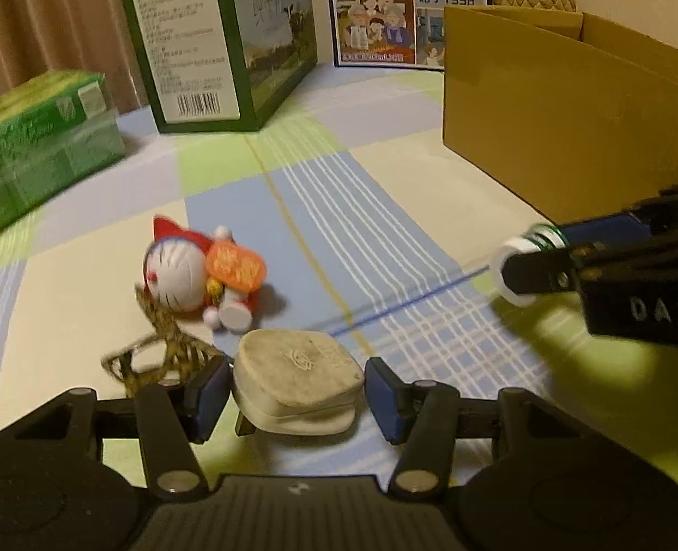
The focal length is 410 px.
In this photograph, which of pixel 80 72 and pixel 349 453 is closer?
pixel 349 453

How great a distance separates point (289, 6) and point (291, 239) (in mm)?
345

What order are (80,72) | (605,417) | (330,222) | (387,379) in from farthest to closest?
(80,72) → (330,222) → (605,417) → (387,379)

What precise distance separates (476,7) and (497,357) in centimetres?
27.1

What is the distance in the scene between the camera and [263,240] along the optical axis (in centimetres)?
26.4

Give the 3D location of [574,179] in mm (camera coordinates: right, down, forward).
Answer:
(155, -60, 228)

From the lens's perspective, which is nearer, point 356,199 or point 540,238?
point 540,238

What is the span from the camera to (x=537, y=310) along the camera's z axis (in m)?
0.21

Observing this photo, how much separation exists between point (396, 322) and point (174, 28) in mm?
335

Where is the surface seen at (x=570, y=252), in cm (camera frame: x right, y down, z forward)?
(8.6, -0.8, 13.3)

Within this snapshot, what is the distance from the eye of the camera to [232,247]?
0.645ft

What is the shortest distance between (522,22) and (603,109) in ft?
0.56

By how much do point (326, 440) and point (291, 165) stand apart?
23.7 centimetres

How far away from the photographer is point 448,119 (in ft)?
1.07

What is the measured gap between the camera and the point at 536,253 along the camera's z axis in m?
0.15

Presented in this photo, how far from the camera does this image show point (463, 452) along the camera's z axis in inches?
5.98

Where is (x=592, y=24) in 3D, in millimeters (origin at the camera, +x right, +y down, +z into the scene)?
(282, -262, 312)

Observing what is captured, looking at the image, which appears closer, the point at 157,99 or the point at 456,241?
the point at 456,241

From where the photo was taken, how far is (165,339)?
0.19 meters

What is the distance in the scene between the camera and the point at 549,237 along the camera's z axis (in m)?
0.17

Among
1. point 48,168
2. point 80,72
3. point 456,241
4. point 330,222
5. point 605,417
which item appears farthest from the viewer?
point 80,72

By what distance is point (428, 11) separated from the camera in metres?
0.45

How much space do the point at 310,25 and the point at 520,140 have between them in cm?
40.0
